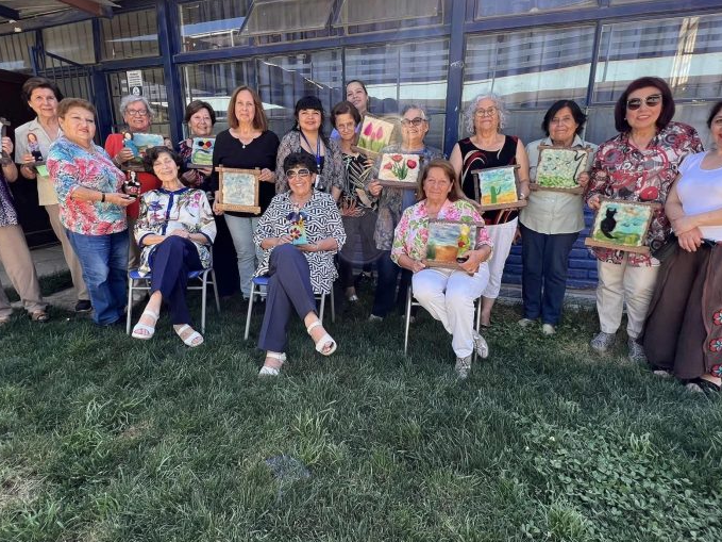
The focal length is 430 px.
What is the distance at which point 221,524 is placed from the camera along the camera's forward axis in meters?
1.91

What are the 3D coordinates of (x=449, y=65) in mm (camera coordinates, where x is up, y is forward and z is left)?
(2255, 4755, -962)

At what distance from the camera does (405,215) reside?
3.47 m

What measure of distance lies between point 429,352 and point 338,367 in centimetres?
79

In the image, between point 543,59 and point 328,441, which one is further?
point 543,59

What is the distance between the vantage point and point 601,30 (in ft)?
14.1

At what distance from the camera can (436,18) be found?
4.73 meters

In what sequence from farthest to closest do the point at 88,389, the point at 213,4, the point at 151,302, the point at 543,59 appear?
the point at 213,4
the point at 543,59
the point at 151,302
the point at 88,389

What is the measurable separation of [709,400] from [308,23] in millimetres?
5364

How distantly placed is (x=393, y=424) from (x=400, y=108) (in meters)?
3.85

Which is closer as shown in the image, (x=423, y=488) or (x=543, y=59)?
(x=423, y=488)

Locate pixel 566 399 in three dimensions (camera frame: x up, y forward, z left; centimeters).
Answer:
(-85, 292, -135)

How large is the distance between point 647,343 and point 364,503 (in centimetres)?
263

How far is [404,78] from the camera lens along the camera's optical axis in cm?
505

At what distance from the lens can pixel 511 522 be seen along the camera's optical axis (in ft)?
6.46

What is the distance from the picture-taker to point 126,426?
8.46ft

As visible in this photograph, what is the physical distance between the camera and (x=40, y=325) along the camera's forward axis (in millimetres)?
3860

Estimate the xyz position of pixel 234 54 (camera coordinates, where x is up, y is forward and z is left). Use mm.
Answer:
(2817, 5571, 1657)

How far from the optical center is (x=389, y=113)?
17.2 feet

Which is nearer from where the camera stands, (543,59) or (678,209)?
(678,209)

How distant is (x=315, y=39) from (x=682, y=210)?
424 cm

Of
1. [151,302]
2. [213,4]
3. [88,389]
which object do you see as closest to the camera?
[88,389]

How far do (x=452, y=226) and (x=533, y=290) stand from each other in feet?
4.48
